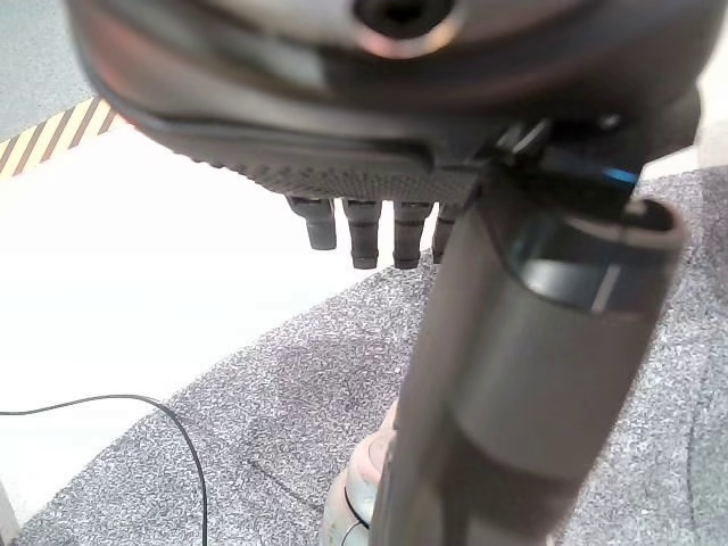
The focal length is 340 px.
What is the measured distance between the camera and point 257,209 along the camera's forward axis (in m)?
0.527

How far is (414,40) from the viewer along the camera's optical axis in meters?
0.044

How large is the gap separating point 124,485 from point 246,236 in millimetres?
403

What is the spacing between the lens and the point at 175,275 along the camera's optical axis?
0.528m

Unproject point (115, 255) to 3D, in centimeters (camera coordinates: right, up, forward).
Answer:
(-41.4, 4.6, 54.0)

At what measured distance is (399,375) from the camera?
483 millimetres

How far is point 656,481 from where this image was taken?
0.430 m

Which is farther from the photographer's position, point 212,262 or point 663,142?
point 212,262

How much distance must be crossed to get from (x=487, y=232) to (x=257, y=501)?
0.554m

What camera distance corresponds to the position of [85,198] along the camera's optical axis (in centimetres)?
55.3

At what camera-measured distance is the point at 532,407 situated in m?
0.060

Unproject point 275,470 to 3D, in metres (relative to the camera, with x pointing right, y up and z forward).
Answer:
(-0.146, -0.260, 0.482)

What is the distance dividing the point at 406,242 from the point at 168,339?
0.480 m

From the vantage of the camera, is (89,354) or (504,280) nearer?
(504,280)

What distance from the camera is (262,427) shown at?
19.32 inches

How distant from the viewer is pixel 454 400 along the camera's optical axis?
0.223 feet

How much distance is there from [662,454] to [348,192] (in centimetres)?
55.5

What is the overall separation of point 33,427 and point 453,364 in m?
0.736

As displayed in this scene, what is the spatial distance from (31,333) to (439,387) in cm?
73.3

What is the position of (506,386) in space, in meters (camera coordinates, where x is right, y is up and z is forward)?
(0.022, -0.018, 0.061)
